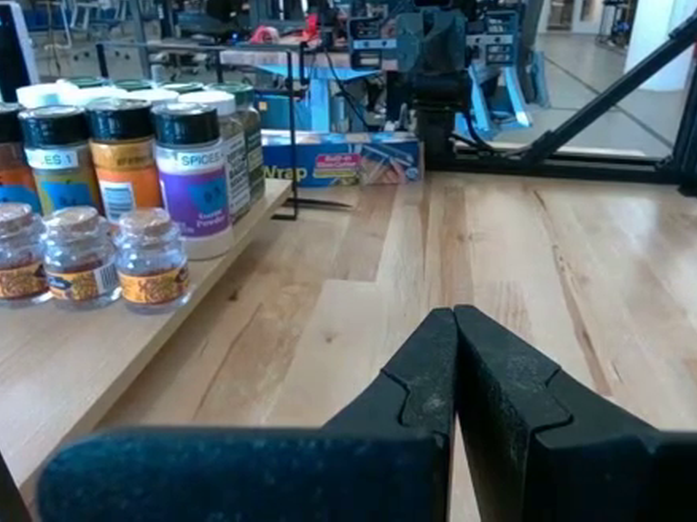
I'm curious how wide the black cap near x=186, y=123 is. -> approximately 0.039 meters
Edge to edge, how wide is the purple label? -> approximately 0.042 meters
